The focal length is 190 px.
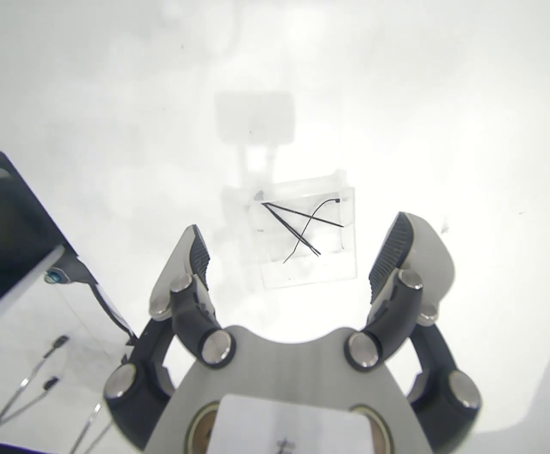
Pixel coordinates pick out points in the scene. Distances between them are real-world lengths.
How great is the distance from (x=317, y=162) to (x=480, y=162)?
0.159 m

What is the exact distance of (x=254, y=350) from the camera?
0.187ft

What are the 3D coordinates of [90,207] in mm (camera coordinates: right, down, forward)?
(-206, -5, 196)

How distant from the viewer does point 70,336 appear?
1.183 meters

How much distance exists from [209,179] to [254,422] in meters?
0.181

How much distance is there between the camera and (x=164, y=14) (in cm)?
14.4

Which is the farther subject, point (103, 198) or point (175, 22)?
point (103, 198)

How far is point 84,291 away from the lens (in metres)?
1.051

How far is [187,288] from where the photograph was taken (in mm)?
79

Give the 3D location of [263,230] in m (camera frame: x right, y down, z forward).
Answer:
(-0.030, 0.019, 0.209)

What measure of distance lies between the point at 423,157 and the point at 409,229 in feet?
0.430

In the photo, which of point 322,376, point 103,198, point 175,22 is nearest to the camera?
point 322,376

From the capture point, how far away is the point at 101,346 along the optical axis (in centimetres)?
121.5

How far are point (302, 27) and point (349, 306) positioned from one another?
29.5cm

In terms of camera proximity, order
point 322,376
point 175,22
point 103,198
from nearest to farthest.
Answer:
point 322,376 → point 175,22 → point 103,198

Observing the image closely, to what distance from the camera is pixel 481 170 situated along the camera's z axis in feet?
0.621

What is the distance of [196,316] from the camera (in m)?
0.069

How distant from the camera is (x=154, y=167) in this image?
0.183m

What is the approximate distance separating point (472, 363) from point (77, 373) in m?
2.220

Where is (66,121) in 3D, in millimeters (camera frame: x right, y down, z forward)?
(-198, -80, 168)

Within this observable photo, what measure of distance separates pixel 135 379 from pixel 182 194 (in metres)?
0.162

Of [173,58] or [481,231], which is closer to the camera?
[173,58]

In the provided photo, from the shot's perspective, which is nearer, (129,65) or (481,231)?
(129,65)
